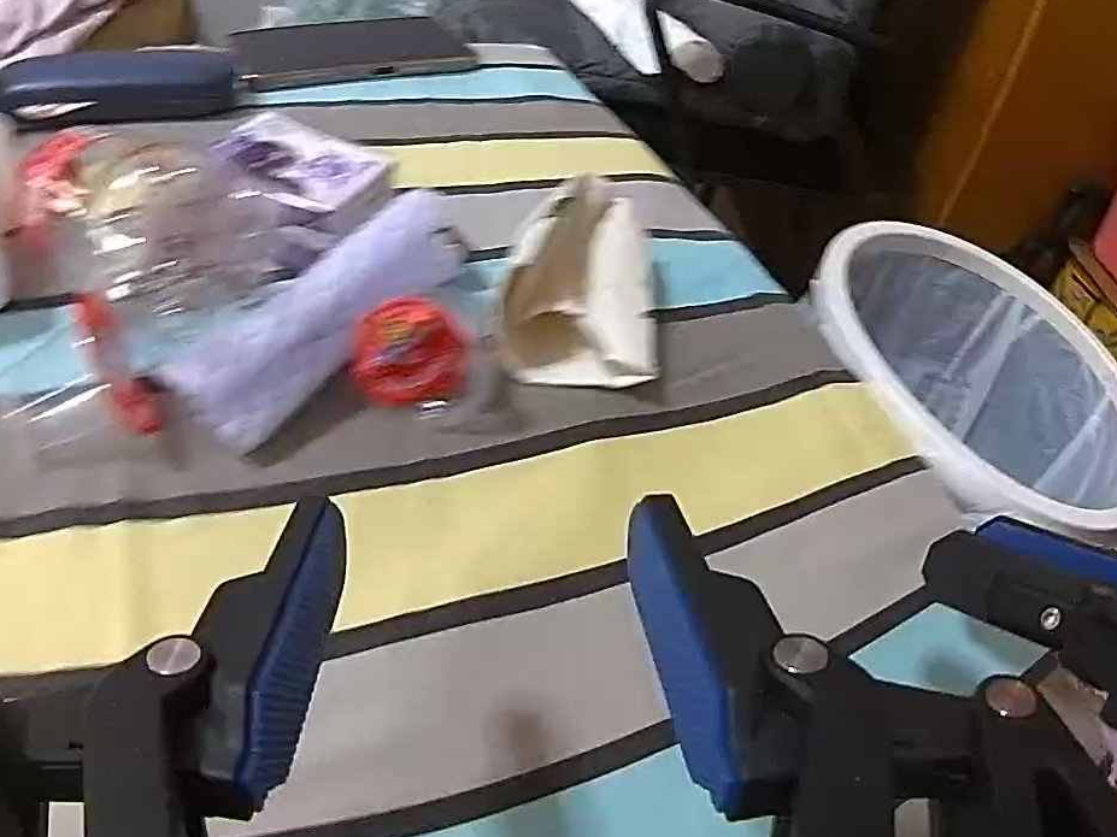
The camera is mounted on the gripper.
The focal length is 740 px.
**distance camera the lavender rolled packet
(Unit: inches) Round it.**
9 inches

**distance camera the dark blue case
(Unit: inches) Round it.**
14 inches

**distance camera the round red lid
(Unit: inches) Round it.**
9 inches

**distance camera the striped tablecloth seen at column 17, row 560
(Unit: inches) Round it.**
7 inches

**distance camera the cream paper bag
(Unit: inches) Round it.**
11 inches

